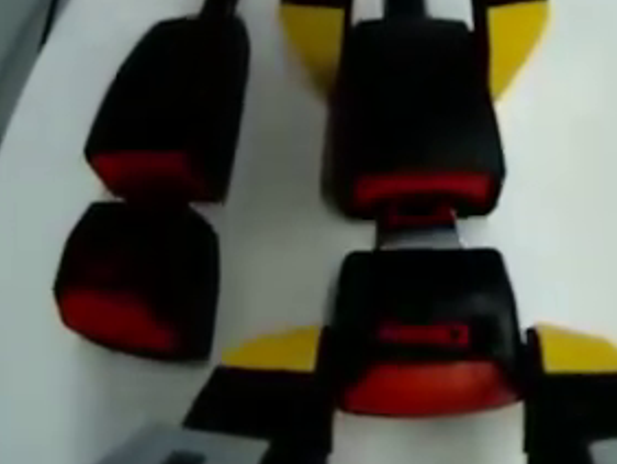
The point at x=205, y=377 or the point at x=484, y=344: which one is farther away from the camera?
The point at x=205, y=377.

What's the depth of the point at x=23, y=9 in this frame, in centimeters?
22.5 centimetres.

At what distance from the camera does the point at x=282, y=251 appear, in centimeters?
15.8 centimetres.

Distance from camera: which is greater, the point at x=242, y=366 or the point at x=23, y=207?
The point at x=23, y=207.

